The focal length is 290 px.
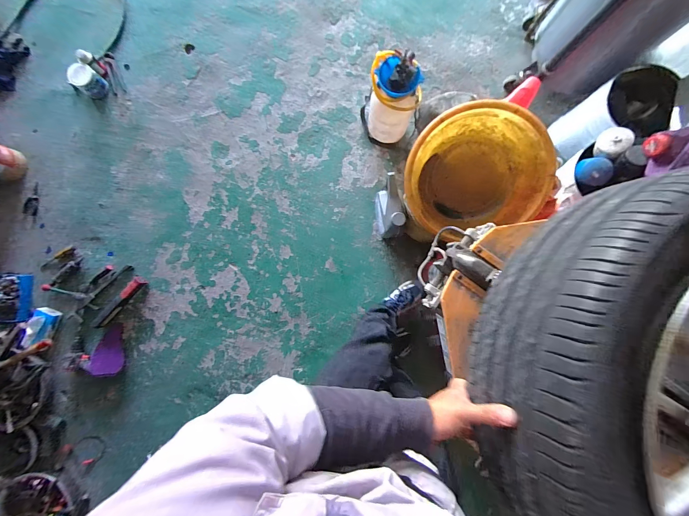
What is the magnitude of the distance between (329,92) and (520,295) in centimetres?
132.2

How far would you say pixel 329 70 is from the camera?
138.2cm

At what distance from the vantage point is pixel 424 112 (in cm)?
108.8

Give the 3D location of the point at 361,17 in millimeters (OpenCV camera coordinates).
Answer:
(79, -1149, 1397)

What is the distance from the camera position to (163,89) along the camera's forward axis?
4.549ft

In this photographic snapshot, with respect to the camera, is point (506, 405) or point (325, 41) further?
point (325, 41)

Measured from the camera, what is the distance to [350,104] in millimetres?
1371

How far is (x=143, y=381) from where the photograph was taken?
1.380 meters

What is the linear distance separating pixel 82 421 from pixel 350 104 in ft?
6.448

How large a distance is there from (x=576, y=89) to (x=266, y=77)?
1.370m

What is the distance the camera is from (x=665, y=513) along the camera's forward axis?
0.985ft

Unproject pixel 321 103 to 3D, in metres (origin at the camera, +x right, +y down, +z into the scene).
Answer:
(-0.107, -0.728, 1.377)

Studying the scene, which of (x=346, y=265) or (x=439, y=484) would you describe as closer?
(x=439, y=484)

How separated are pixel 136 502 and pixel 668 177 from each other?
2.077 ft

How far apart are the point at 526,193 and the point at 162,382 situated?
1.707m

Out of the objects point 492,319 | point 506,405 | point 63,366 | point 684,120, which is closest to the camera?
point 506,405

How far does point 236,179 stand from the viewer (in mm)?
1369

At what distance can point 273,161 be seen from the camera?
1374 millimetres

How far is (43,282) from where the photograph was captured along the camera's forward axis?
1373 mm

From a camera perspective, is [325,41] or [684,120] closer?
[684,120]

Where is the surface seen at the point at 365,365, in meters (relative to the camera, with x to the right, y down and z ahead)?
(0.050, 0.255, 0.698)

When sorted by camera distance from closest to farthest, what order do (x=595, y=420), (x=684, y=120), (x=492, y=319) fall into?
(x=595, y=420), (x=492, y=319), (x=684, y=120)

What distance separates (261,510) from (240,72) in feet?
5.453
